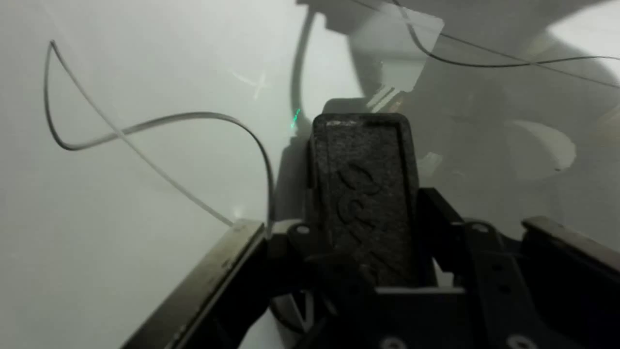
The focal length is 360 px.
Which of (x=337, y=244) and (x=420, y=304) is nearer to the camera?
(x=420, y=304)

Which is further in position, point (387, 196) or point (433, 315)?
point (387, 196)

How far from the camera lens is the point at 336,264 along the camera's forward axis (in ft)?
0.317

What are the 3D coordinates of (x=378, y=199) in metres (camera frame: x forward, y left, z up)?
(0.168, -0.033, -0.012)

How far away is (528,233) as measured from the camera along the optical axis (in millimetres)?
120

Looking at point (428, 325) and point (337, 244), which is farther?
point (337, 244)

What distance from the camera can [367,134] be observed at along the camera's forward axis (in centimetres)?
17.9

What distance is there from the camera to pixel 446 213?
14.1 cm

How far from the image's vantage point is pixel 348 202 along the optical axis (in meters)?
0.166

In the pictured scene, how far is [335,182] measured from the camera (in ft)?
0.554

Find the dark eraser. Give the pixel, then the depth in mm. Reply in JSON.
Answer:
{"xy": [361, 160], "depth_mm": 174}

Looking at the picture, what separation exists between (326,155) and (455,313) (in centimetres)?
10.0

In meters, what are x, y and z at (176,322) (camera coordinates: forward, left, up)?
(0.081, 0.030, -0.034)

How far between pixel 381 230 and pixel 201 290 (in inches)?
3.70

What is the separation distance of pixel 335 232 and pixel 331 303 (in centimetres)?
7.5

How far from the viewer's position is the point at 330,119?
0.586ft

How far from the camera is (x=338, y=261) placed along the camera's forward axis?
0.098m

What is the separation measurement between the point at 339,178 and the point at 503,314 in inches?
3.98
